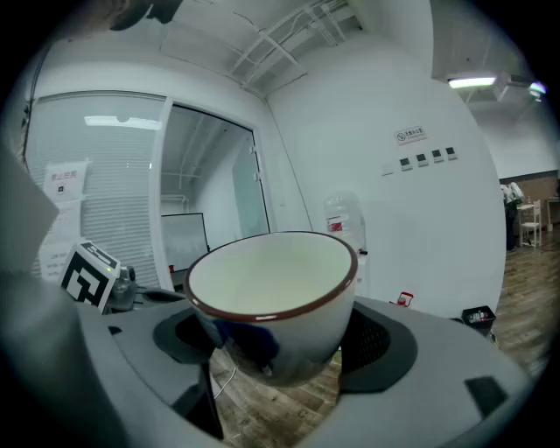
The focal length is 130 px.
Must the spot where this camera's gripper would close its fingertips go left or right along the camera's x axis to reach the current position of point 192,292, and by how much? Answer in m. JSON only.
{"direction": "left", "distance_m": 0.045}

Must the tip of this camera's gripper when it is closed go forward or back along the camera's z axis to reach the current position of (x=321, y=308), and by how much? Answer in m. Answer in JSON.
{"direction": "back", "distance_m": 0.048}

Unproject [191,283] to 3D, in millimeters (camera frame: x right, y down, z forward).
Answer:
(-57, 37, 72)

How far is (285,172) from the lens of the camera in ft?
4.632

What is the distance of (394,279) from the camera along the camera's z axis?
821mm

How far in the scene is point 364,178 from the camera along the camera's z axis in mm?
919

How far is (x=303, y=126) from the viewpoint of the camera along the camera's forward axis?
3.906ft

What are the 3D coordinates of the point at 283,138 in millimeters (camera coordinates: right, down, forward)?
(37, -1028, 1378)

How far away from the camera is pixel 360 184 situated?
3.100ft

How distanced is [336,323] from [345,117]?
143.4 cm

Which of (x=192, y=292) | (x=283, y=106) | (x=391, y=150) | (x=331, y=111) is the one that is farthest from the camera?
(x=283, y=106)

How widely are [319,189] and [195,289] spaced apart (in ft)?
4.152

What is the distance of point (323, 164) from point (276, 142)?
0.676 meters

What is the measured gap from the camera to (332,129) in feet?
3.297

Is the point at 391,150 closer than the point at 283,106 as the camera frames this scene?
Yes

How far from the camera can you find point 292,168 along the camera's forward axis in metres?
1.353

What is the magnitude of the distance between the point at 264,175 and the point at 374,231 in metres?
1.128

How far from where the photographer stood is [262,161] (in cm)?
128.7

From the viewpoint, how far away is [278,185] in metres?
1.372

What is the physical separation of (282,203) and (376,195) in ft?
2.886

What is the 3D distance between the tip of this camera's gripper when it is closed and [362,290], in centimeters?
100.2

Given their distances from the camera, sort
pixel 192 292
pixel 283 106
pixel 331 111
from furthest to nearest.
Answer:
1. pixel 283 106
2. pixel 331 111
3. pixel 192 292

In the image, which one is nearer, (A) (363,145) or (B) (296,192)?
(A) (363,145)

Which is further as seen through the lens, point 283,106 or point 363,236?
point 283,106

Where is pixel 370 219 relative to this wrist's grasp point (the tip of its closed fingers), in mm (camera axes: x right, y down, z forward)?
(728, -112, 824)

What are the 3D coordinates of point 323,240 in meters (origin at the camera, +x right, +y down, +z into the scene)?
(0.035, 0.011, 0.102)

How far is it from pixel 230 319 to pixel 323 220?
124.4 cm
